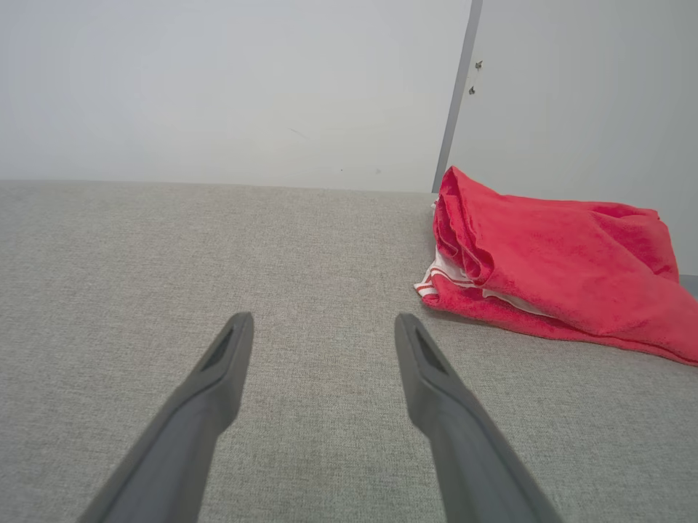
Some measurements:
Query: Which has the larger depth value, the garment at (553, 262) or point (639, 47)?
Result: point (639, 47)
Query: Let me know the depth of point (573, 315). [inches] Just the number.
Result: 9.7
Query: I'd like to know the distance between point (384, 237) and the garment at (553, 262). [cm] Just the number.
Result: 13.5
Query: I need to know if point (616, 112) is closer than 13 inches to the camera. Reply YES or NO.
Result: NO
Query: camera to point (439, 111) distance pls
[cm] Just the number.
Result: 59.0
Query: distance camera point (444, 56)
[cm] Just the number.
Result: 54.5
